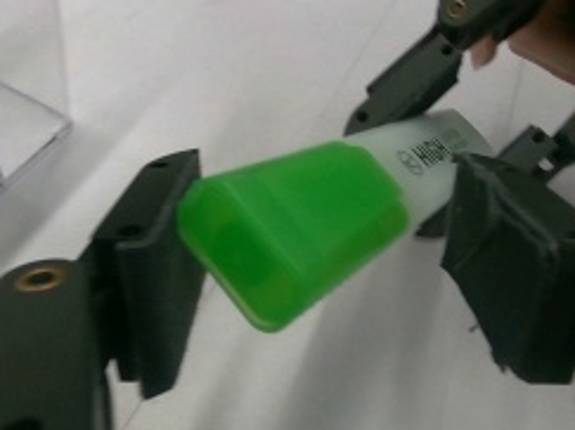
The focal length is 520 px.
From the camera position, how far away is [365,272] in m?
0.204

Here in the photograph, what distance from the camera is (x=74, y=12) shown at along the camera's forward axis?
0.257m

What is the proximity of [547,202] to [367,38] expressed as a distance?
0.786ft

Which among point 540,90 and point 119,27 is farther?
point 540,90

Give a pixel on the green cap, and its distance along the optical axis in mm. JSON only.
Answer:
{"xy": [296, 227], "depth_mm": 84}

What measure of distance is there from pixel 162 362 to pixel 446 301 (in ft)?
0.486

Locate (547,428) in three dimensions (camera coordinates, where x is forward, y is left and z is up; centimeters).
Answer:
(18.1, -9.5, -7.8)

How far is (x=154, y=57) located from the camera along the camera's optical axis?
25.1 centimetres

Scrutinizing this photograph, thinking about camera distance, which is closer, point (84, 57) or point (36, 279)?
point (36, 279)

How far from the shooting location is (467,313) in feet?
0.669

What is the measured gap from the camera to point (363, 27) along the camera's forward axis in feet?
1.030

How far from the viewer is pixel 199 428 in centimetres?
15.3

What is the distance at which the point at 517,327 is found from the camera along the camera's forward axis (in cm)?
8.7

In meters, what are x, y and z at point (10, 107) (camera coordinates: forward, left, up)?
(0.194, 0.103, 0.040)

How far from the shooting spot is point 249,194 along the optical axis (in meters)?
0.077

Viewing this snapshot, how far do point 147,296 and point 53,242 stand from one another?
0.388 feet

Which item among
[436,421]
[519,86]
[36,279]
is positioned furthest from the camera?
[519,86]

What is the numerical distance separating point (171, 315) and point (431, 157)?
3.00 inches
